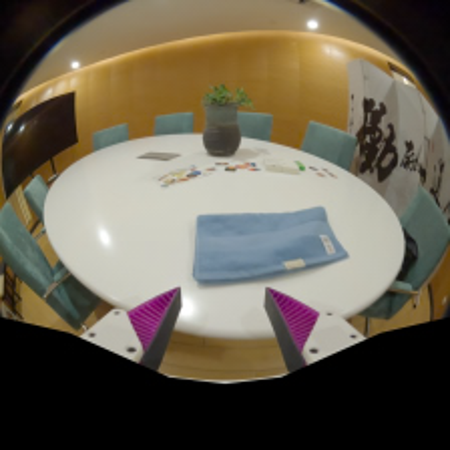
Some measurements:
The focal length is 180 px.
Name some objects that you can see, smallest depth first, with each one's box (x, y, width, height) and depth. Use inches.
blue folded towel: [193, 207, 155, 76]; 13.2 in
dark gray vase: [203, 104, 38, 53]; 30.5 in
green potted plant: [203, 84, 50, 73]; 30.5 in
teal chair: [301, 121, 57, 50]; 45.8 in
teal chair: [237, 113, 36, 28]; 60.5 in
teal chair: [92, 125, 37, 26]; 64.1 in
teal chair: [155, 113, 38, 22]; 66.3 in

